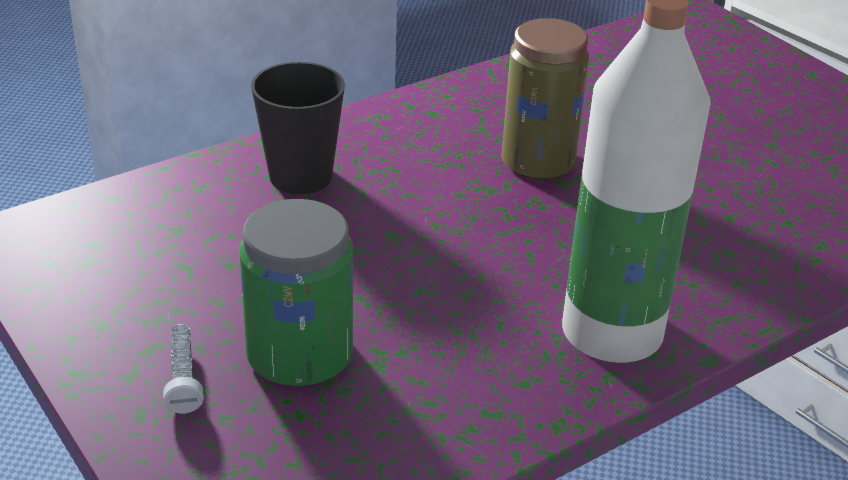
<question>What's the range from the camera to the spot at pixel (27, 479) (meters)?</question>
<answer>2.2</answer>
<question>What's the range from the camera to the bottle at (636, 190) (meters)?</question>
<answer>0.9</answer>
<question>What's the range from the camera to the jar at (545, 98) (meters)?</question>
<answer>1.2</answer>
<question>What's the range from the camera to the spot at pixel (698, 45) (meters)?</question>
<answer>1.5</answer>
<question>What's the range from the camera to the bolt at (183, 382) (meters)?</question>
<answer>1.0</answer>
<question>What's the range from the camera to the spot at pixel (512, 162) (meters)?</question>
<answer>1.3</answer>
<question>Along the viewing direction, how far away is the spot at pixel (256, 290) (meters)?</question>
<answer>1.0</answer>
<question>How do the spot at pixel (129, 81) and the spot at pixel (174, 202) compare, which is closer to the camera?</question>
<answer>spot at pixel (174, 202)</answer>
